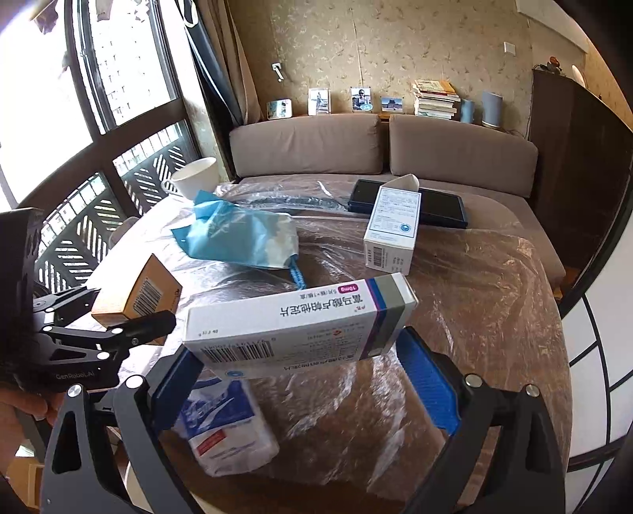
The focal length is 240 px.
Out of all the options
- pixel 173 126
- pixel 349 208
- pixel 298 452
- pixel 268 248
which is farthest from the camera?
pixel 173 126

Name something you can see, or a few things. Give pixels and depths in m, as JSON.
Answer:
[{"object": "long white medicine box", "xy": [301, 320], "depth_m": 0.088}, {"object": "tissue pack", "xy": [226, 427], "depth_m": 0.130}]

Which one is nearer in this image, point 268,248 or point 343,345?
point 343,345

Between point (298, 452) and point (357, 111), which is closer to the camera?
point (298, 452)

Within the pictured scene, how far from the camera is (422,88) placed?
0.957 meters

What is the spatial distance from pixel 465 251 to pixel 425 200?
9.1 cm

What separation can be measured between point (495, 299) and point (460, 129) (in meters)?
1.207

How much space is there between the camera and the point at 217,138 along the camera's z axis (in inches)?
52.62

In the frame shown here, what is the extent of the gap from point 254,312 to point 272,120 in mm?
1488

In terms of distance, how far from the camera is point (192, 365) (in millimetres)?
91

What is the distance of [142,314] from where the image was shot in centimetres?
15.1

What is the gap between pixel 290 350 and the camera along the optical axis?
0.320ft

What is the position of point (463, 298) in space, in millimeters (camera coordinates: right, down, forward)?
(150, 30, 194)

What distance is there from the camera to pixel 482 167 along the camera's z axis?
0.983m

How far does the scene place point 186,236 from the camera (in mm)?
255

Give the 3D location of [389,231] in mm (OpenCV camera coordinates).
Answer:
(77, -32, 210)

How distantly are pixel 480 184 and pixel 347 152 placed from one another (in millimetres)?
781

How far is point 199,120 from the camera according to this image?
4.084 feet
